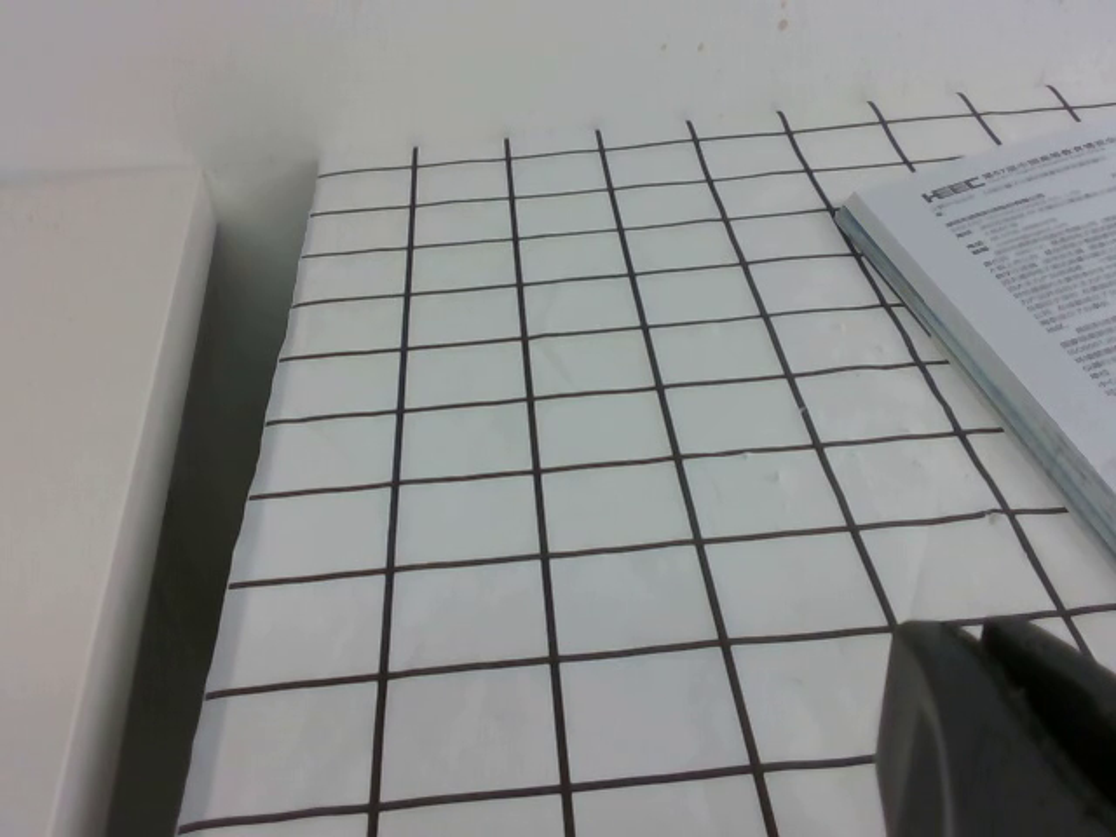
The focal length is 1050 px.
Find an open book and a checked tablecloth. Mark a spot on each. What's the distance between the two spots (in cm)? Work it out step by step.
Open book: at (1001, 260), depth ≈ 42.1 cm
Checked tablecloth: at (523, 487), depth ≈ 36.1 cm
Gap across the image ≈ 20.7 cm
Depth gap = 42.1 − 36.1 = 6.0 cm
Distance = √(gap across the image² + depth gap²) = √(20.7² + 6.0²) = 21.6 cm
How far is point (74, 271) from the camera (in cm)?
49.0
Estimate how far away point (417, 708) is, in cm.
29.3
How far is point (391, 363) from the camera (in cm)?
41.8
